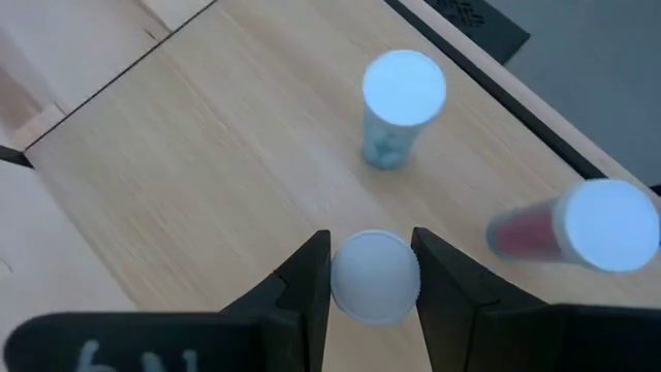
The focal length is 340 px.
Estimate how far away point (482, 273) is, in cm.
7.3
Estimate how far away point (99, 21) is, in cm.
21.3
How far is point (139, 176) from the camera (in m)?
0.15
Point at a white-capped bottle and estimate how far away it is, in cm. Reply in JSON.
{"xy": [376, 276], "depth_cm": 9.2}
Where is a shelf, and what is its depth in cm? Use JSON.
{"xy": [207, 134], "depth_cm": 15.5}
